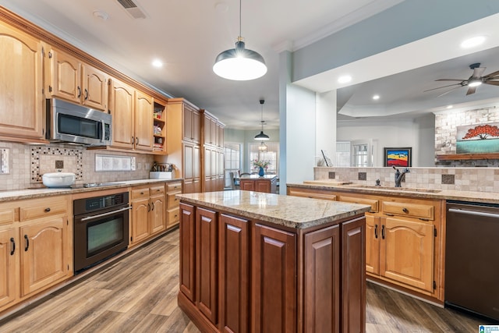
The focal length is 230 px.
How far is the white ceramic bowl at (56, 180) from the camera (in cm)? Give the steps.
Opposite edges: (41, 179), (75, 179)
True size ≈ 35.0 cm
Apparent size = 75 - 41 = 34 px
Distance from the camera = focal length × true size / apparent size = 230 × 35.0 / 34 = 236.8 cm
